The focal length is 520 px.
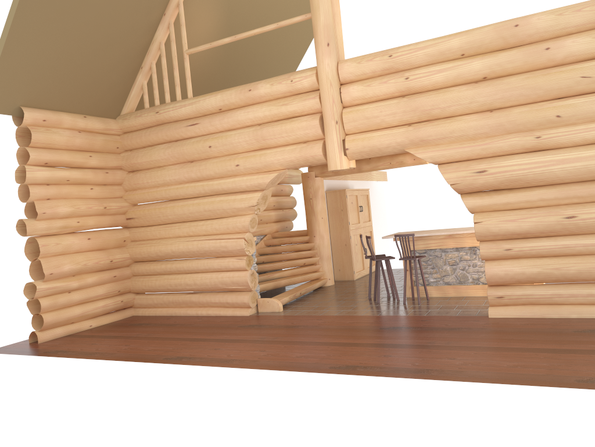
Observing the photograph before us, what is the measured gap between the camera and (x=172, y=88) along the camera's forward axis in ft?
40.5

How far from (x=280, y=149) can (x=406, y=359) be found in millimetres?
4814

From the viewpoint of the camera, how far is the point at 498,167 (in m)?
7.83

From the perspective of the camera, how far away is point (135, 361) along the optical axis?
7539mm

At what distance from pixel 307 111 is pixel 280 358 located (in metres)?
4.64

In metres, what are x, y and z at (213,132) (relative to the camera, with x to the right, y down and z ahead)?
(-1.71, -1.84, 10.47)

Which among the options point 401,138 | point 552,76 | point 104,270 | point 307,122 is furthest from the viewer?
point 104,270

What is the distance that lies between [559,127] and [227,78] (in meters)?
8.75

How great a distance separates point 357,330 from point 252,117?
178 inches

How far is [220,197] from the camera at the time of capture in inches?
411

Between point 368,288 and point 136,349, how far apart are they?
4.93m

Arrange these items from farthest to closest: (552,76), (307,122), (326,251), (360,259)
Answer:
(360,259), (326,251), (307,122), (552,76)

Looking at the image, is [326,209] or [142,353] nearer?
[142,353]

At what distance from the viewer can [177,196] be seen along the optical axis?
10.9 m

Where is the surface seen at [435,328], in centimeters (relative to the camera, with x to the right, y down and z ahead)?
(205, 156, 766)

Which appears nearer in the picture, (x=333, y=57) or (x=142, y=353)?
(x=142, y=353)

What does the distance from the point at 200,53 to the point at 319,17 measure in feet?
14.3

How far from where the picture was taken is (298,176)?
49.0 feet

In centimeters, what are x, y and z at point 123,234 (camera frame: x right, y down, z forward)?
(-388, 25, 1148)

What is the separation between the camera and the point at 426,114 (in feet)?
27.5

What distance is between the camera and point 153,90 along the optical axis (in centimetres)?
1188

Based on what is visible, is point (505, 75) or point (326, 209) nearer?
point (505, 75)

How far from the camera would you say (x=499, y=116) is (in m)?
7.83
